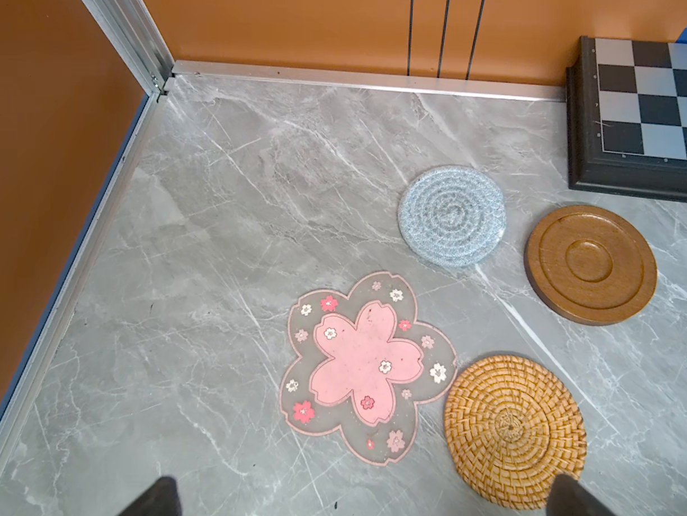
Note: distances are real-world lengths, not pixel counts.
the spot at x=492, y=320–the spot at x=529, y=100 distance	255 mm
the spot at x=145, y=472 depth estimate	312 mm
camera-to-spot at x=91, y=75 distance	473 mm
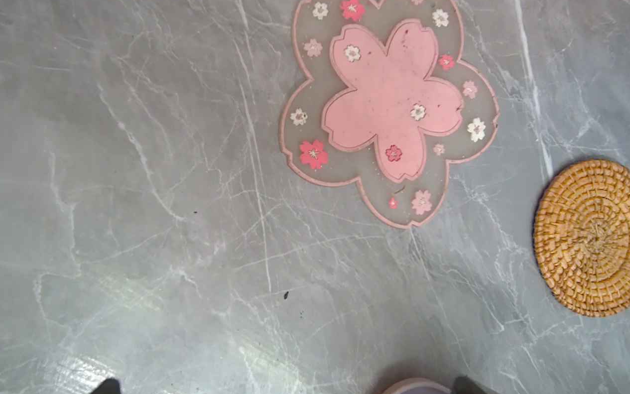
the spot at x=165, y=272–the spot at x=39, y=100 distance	111 mm
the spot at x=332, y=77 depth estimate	217 mm
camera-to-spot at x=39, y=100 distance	172 mm
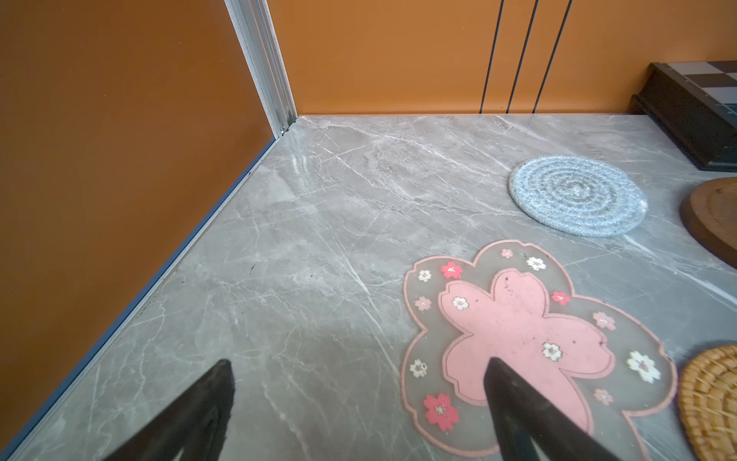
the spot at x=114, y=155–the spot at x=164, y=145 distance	53 mm
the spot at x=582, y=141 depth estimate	295 mm
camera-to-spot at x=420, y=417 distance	147 mm
